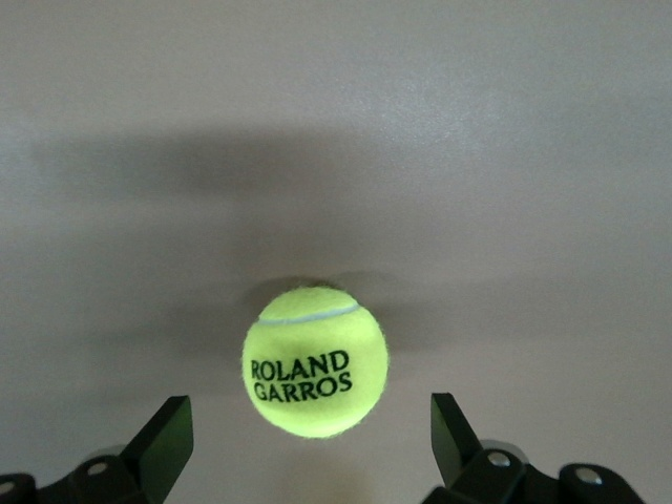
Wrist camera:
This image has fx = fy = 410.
1. Depth order question: does the yellow tennis ball seen at (315, 359) come after the spot at pixel (22, 153) going away from the camera?
Nope.
2. Report the depth value at the spot at pixel (478, 365). [inches]
9.2
3. Could you estimate how far the spot at pixel (192, 173) is from the camera in inches?
7.9
4. Which of the spot at pixel (11, 242) and the spot at pixel (303, 445) is at the front, depth-wise?
spot at pixel (11, 242)
